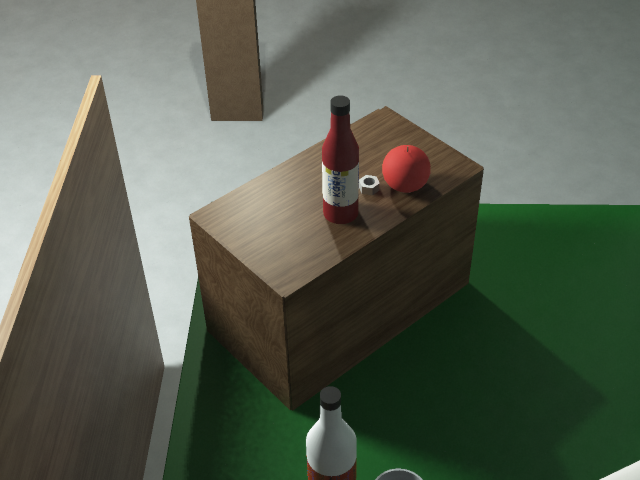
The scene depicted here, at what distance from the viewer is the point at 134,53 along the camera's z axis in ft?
11.84

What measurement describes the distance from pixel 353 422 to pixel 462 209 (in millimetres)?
429

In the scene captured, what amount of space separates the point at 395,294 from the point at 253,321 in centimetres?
27.2

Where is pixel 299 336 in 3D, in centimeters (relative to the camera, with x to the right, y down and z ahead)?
(-3.4, 16.0, 154.7)

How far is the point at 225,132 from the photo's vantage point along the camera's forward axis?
3241mm

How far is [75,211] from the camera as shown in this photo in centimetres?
169.9

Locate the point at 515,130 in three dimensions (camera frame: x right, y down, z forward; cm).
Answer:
(67.3, -37.7, 321.7)

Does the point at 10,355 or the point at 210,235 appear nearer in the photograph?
the point at 10,355

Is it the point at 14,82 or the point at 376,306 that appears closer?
the point at 376,306

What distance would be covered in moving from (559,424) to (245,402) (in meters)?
0.56

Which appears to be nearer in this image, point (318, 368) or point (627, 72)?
point (318, 368)

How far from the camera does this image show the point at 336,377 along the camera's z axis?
1.71 metres

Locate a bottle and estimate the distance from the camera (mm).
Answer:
(331, 442), 1361 mm

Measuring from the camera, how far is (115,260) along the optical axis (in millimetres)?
1986

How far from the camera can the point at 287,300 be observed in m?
1.47

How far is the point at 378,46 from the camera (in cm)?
360.9

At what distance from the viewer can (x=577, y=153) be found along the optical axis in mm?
3122

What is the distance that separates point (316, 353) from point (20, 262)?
1.49 metres
